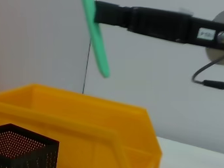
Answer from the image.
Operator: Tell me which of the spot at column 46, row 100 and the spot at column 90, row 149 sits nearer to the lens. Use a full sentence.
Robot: Of the spot at column 46, row 100 and the spot at column 90, row 149, nearest the camera position is the spot at column 90, row 149.
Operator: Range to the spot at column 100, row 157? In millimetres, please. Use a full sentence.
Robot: The depth of the spot at column 100, row 157 is 448 millimetres.
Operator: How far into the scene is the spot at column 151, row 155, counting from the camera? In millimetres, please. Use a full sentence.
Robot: In this image, the depth of the spot at column 151, row 155 is roughly 559 millimetres.
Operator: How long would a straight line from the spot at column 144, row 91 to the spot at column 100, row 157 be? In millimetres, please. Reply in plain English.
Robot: Straight-line distance, the spot at column 144, row 91 to the spot at column 100, row 157: 454 millimetres.
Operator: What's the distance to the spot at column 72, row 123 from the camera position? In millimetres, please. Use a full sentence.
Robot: The z-distance from the camera to the spot at column 72, row 123 is 448 millimetres.
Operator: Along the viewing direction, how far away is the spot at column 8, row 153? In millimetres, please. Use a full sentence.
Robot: The estimated depth of the spot at column 8, row 153 from the camera is 438 millimetres.
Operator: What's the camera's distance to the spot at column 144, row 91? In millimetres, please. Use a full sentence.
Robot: The distance between the lens and the spot at column 144, row 91 is 889 millimetres.
